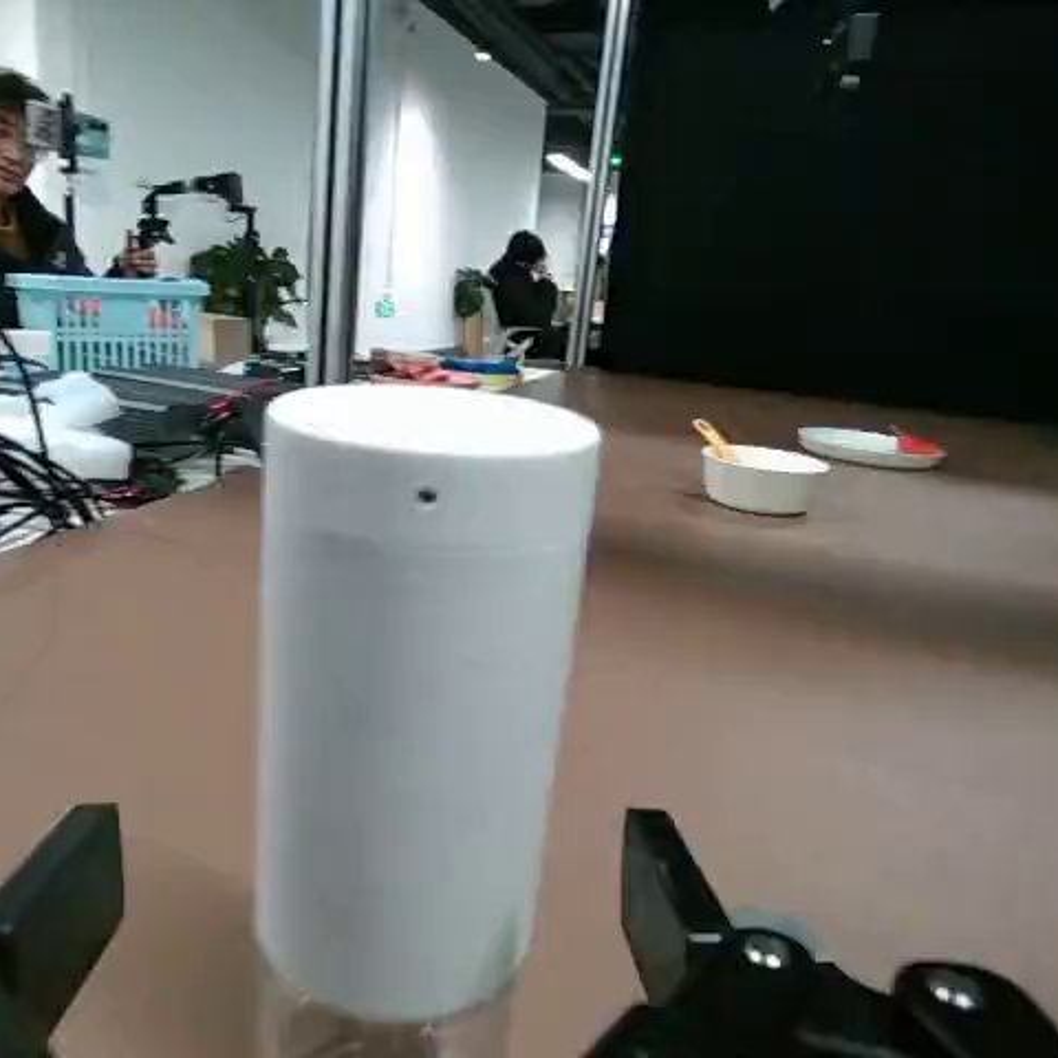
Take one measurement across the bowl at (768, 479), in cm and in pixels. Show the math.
Real size: about 10.3 cm
Edges: (703, 473), (814, 487)
Apparent size = sqrt((814 - 703)^2 + (487 - 473)^2) = 112 px
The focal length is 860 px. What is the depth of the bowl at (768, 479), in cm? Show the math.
Distance from the camera = focal length * real size / apparent size = 860 * 10.3 / 112 = 79.1 cm
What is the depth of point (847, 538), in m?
0.75
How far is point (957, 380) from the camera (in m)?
1.68
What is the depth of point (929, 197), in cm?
161.3
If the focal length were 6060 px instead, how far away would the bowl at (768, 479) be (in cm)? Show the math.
Distance from the camera = focal length * real size / apparent size = 6060 * 10.3 / 112 = 557.3 cm
